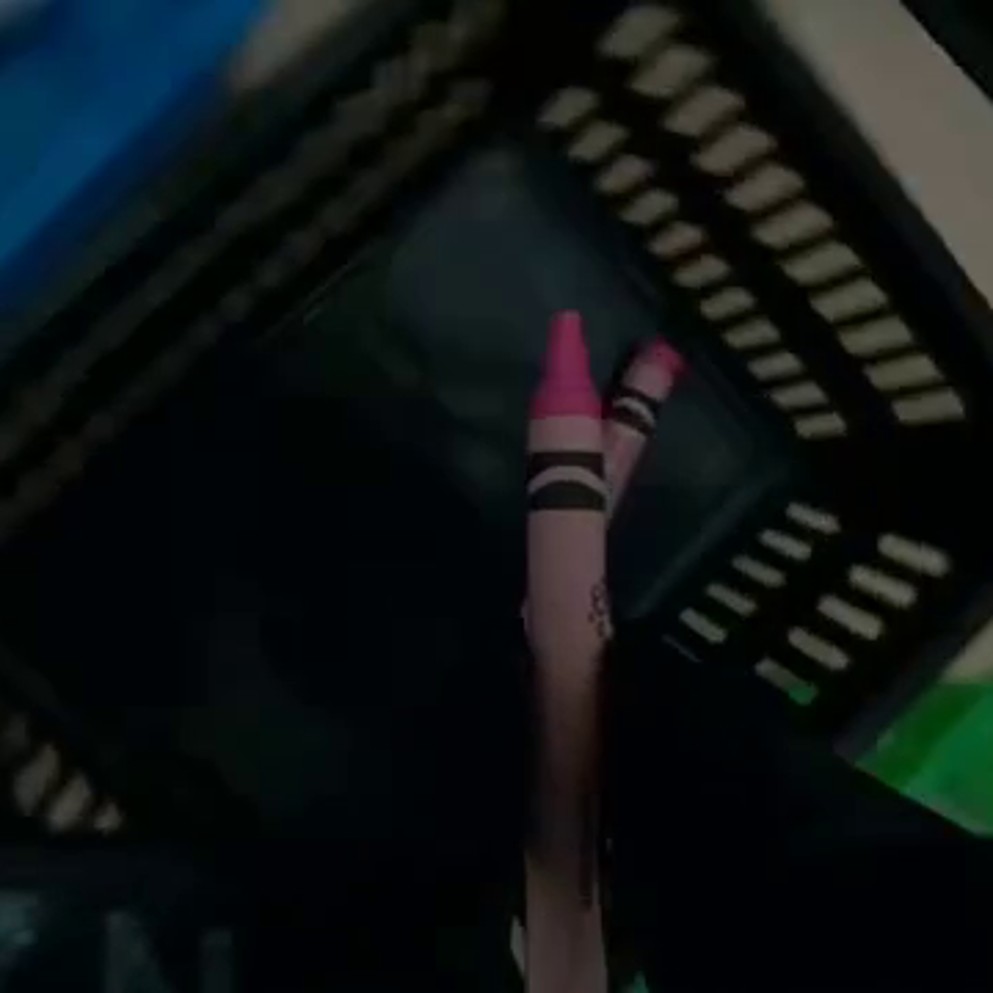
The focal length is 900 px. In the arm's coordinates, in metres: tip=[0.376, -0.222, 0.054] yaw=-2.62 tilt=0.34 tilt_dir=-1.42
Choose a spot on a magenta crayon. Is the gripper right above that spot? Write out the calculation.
Magenta crayon: at (569, 484)
Spot straight below the gripper: (506, 600)
Error right in the image ~ -0.001 m
Error up in the image ~ 0.022 m
Image right, in the arm's axes = (cos(yaw), sin(yaw)) = (cos(-2.62), sin(-2.62)) = (-0.867, -0.498)
Image up, in the arm's axes = (-sin(yaw), cos(yaw)) = (0.498, -0.867)
Move = error right * image right + error up * image up = -0.001 * (-0.867, -0.498) + 0.022 * (0.498, -0.867) = (0.012, -0.019) m
Target = tip + move = (0.376, -0.222) + (0.012, -0.019) = (0.388, -0.241) m
Distance to move = sqrt(0.012**2 + (-0.019)**2) = 0.022 m
Lined up (within 0.02 m)? 0.022 >= 0.02, so no
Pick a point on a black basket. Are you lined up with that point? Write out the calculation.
Black basket: at (84, 547)
Spot straight below the gripper: (506, 600)
Error right in the image ~ -0.072 m
Error up in the image ~ 0.010 m
Image right, in the arm's axes = (cos(yaw), sin(yaw)) = (cos(-2.62), sin(-2.62)) = (-0.867, -0.498)
Image up, in the arm's axes = (-sin(yaw), cos(yaw)) = (0.498, -0.867)
Move = error right * image right + error up * image up = -0.072 * (-0.867, -0.498) + 0.010 * (0.498, -0.867) = (0.067, 0.027) m
Target = tip + move = (0.376, -0.222) + (0.067, 0.027) = (0.443, -0.195) m
Distance to move = sqrt(0.067**2 + 0.027**2) = 0.072 m
Lined up (within 0.02 m)? 0.072 >= 0.02, so no
